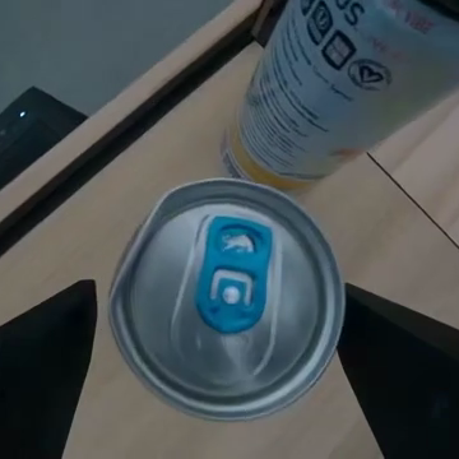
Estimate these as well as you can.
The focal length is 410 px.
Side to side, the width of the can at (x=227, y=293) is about 4.7 centimetres.
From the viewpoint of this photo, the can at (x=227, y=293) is 8.5 centimetres away.
